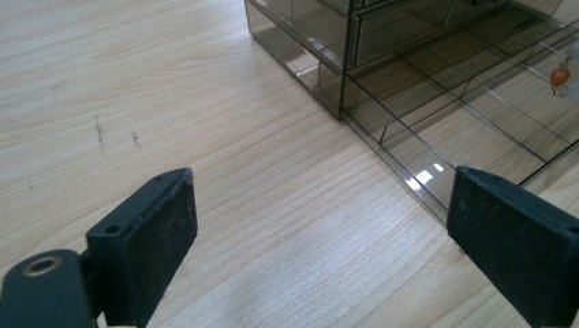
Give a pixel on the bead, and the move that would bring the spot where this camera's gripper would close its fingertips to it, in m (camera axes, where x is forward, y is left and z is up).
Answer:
(560, 75), offset (0.092, -0.180, 0.069)

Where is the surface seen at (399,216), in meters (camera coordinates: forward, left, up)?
(0.155, -0.057, -0.027)

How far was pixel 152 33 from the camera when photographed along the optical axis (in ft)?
0.903

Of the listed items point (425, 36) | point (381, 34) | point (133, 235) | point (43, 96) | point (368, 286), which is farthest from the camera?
point (43, 96)

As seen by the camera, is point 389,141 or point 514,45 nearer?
point 389,141

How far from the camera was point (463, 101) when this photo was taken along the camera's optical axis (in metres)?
0.203

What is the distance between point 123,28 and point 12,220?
0.667ft

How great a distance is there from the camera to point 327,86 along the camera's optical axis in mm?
187

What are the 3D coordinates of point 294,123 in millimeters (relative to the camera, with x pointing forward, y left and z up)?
(198, -3, 27)

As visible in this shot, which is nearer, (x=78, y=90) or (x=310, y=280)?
(x=310, y=280)

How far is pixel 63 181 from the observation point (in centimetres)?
17.8

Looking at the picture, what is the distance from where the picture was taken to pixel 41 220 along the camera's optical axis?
0.163 meters

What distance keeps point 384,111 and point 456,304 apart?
121 millimetres

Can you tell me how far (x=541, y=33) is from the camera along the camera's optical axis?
0.247 m

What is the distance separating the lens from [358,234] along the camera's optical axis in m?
0.150

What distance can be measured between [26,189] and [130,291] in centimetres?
16.7

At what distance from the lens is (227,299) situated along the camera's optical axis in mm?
134

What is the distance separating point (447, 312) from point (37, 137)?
10.42 inches
